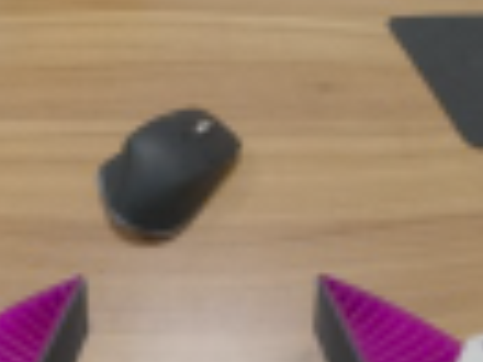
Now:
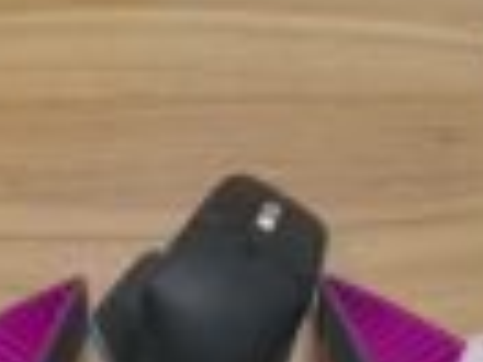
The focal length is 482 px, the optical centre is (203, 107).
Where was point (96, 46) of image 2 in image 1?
[102, 34]
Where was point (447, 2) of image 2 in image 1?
[351, 4]
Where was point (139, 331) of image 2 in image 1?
[120, 168]
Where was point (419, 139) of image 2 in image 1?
[304, 88]
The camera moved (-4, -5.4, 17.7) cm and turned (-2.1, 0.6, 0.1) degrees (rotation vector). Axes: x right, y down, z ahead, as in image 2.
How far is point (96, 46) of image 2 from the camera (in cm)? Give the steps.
In image 1: (102, 34)
Lens distortion: small
Without the rotation = (102, 34) rotated by (2.1, -0.6, -0.1) degrees = (96, 16)
Parallax in y = 16 - 46 = -30 px
Pixels from centre = 16 - 107 = -91 px
Depth = (focal length * move down - pixels from centre * move ahead) / parallax = (482 * (-5.4) - (-91) * 17.7) / (-30) = (-2602.8 - (-1610.7)) / (-30) = -992.1 / (-30) = 33.1 cm
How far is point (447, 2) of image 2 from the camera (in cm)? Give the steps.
In image 1: (351, 4)
Lens distortion: too large to triangulate
Depth ~ 37.4 cm
